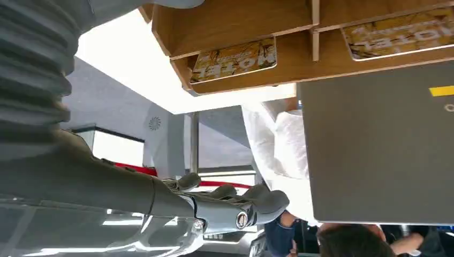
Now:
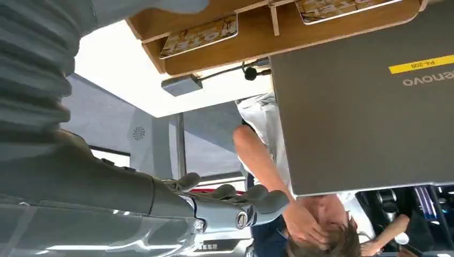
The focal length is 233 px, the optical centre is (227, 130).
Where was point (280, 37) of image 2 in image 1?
[318, 63]
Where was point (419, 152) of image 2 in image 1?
out of view
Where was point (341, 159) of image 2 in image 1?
[369, 187]
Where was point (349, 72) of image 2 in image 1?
[383, 91]
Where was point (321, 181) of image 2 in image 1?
[345, 209]
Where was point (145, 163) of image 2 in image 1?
[158, 153]
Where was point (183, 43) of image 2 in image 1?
[215, 67]
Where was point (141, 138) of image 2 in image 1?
[157, 129]
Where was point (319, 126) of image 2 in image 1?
[346, 147]
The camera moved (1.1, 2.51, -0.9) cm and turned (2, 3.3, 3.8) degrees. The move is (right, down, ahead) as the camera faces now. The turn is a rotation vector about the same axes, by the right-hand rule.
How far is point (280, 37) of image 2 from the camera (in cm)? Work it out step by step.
Same point in image 1: (318, 63)
Lens distortion: small
Corrected for the turn = (318, 63) rotated by (-2, -3.3, -3.8) degrees = (298, 68)
Disparity in y = 68 - 37 = 31 px
Pixels from centre = 68 - 130 = -62 px
Depth = (focal length * move down - pixels from centre * move ahead) / disparity = (233 * 2.51 - (-62) * (-0.9)) / 31 = (584.83 - 55.8) / 31 = 529.03 / 31 = 17.1 cm
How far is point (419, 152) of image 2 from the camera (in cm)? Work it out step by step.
Same point in image 1: out of view, so can't triangulate
Depth ~ 23.0 cm
